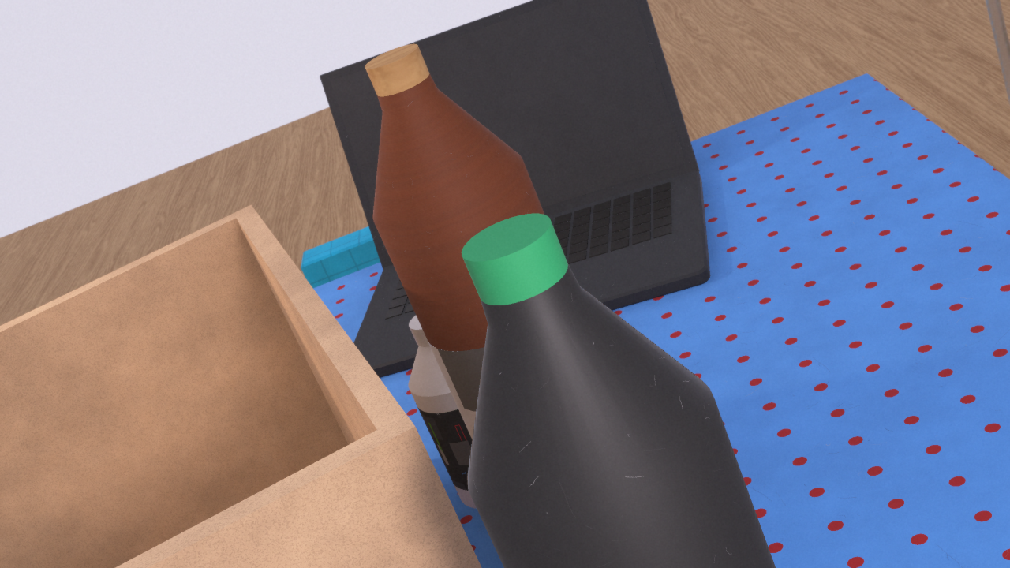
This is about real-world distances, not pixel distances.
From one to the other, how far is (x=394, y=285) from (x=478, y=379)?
522 millimetres

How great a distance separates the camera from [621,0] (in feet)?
4.024

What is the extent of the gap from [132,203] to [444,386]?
428.3 cm

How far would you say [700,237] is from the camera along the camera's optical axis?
1.105 metres

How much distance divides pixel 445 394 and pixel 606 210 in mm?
422

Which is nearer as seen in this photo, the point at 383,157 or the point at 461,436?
the point at 383,157

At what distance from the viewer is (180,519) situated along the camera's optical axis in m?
0.929

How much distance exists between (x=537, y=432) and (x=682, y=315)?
2.017 ft

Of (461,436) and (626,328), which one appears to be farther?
(461,436)

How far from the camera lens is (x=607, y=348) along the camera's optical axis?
425 millimetres

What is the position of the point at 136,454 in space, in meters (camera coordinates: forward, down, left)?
(0.906, 0.114, 0.246)

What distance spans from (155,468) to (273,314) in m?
0.131

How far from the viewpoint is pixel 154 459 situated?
0.911 m

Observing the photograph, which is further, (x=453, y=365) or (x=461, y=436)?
(x=461, y=436)

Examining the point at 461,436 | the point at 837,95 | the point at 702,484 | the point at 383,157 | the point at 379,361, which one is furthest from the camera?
the point at 837,95

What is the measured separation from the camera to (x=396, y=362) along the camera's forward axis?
3.648 feet

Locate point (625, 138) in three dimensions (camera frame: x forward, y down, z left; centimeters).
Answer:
(124.3, -13.3, -11.0)

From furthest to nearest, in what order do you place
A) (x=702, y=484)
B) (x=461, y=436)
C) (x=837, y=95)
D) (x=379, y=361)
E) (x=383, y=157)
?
(x=837, y=95), (x=379, y=361), (x=461, y=436), (x=383, y=157), (x=702, y=484)

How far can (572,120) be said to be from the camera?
1.251 meters

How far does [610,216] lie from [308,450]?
0.394 metres

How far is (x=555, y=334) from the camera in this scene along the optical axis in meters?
0.421

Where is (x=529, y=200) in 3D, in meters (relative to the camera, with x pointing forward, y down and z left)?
(0.727, -0.045, -0.013)

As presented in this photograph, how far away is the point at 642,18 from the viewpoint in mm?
1225
